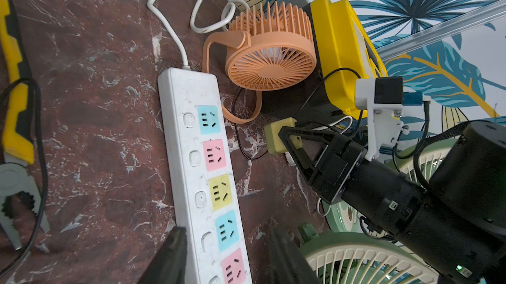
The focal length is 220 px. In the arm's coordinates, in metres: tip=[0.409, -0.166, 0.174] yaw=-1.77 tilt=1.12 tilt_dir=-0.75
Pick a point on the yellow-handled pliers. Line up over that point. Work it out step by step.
Yellow-handled pliers: pixel (6, 180)
Going straight down, the gripper lands at: (99, 222)
Offset right in the image: about -0.070 m
Offset up in the image: about 0.028 m
Image right, in the arm's axes = (cos(yaw), sin(yaw)) = (cos(-1.77), sin(-1.77)) = (-0.198, -0.980)
Image up, in the arm's axes = (-sin(yaw), cos(yaw)) = (0.980, -0.198)
Move = offset right * image right + offset up * image up = -0.070 * (-0.198, -0.980) + 0.028 * (0.980, -0.198) = (0.041, 0.063) m
Goal = tip + move = (0.409, -0.166) + (0.041, 0.063) = (0.450, -0.103) m
Distance to move = sqrt(0.041^2 + 0.063^2) = 0.075 m
Lined up before the move (within 0.02 m)? 0.075 >= 0.02, so no
